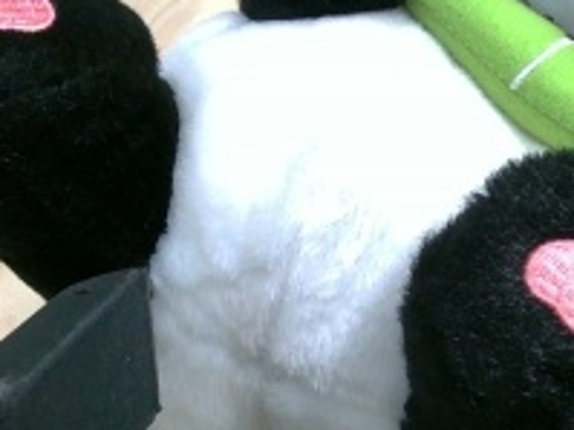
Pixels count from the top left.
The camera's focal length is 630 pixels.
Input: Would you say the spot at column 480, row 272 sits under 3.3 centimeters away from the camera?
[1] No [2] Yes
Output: [1]
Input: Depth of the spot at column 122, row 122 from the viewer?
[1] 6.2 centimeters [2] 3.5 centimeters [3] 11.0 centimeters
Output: [3]
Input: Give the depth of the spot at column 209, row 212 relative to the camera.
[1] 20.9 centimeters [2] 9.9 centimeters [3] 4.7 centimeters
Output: [2]
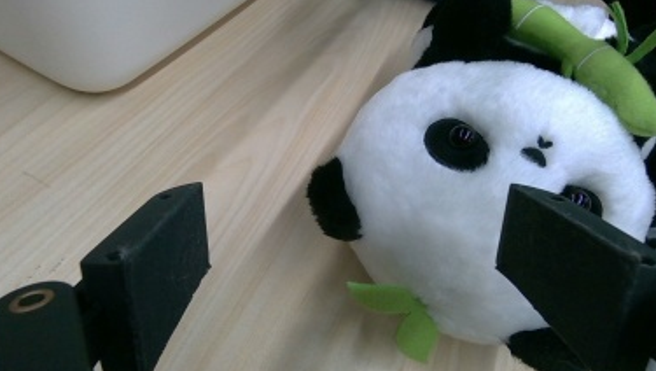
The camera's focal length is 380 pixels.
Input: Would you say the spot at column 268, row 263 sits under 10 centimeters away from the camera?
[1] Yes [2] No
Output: [2]
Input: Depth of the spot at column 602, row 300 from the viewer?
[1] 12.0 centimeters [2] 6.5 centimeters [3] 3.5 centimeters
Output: [2]
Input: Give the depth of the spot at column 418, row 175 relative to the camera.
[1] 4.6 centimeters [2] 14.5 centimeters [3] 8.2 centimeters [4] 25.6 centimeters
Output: [2]
